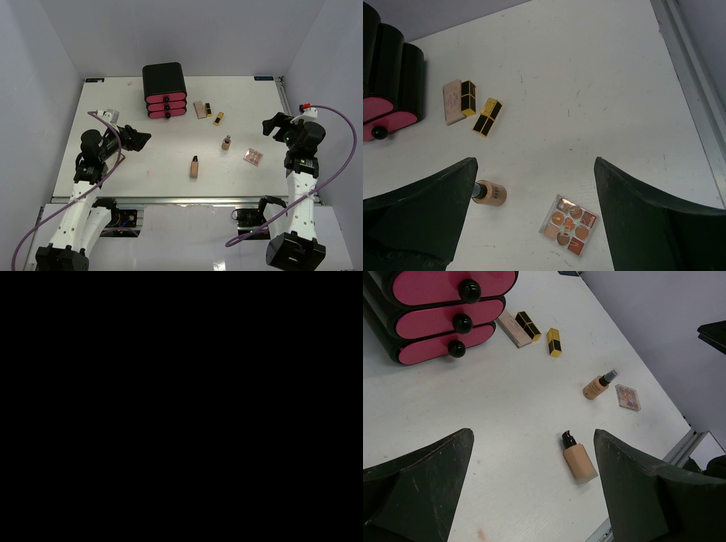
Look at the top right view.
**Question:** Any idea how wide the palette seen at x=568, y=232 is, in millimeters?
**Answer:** 71 millimeters

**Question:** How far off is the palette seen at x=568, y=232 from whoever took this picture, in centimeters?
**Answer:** 33 centimeters

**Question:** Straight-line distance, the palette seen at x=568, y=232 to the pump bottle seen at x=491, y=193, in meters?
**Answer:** 0.13 meters

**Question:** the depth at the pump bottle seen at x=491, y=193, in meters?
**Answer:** 0.33 meters

